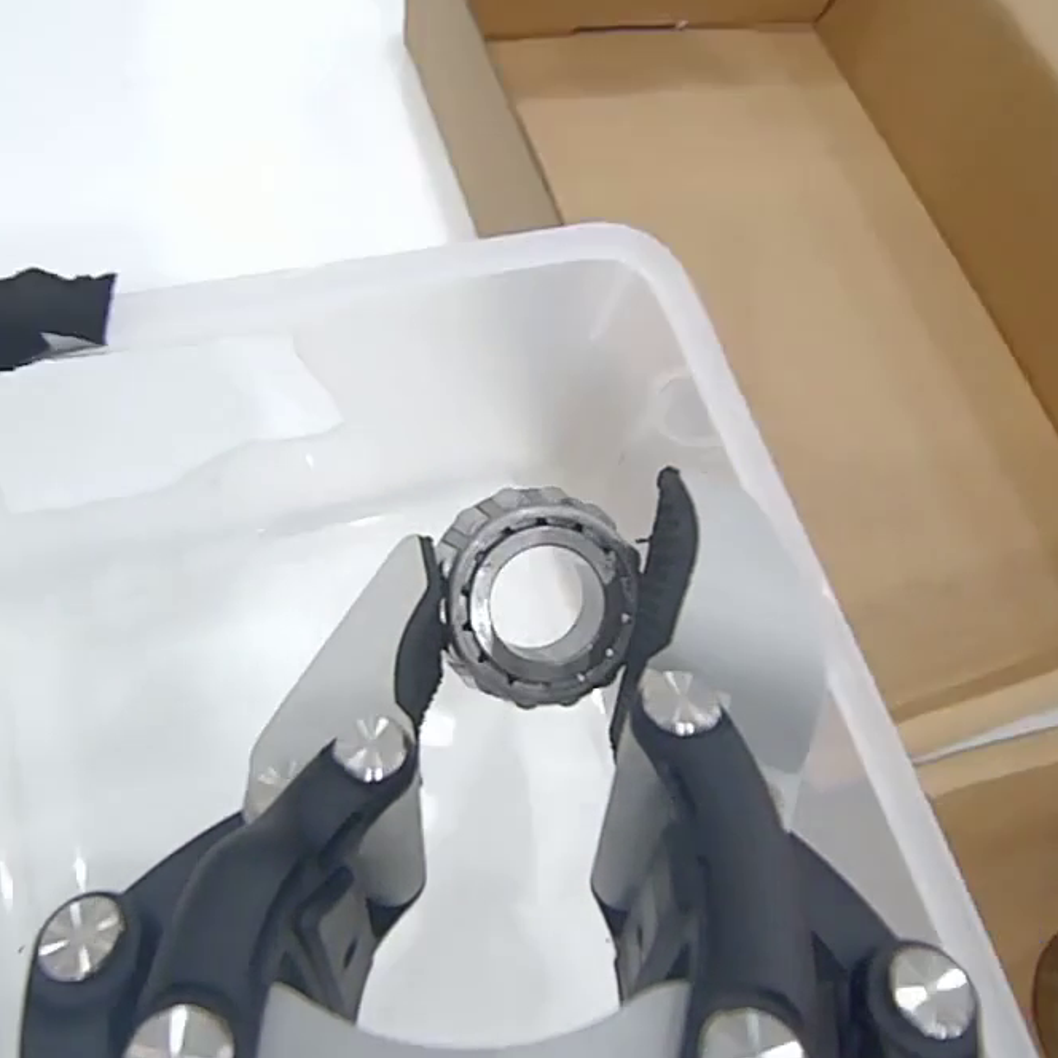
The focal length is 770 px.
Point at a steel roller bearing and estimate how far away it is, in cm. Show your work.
Pixel: (525, 518)
Opposite edges: (538, 488), (538, 705)
Apparent size = 705 − 488 = 217 px
Real size ≈ 3.4 cm
Depth = focal length × real size / apparent size = 770 × 3.4 / 217 = 12.1 cm
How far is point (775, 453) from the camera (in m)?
0.26
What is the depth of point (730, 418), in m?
0.15
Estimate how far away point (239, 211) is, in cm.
26.7
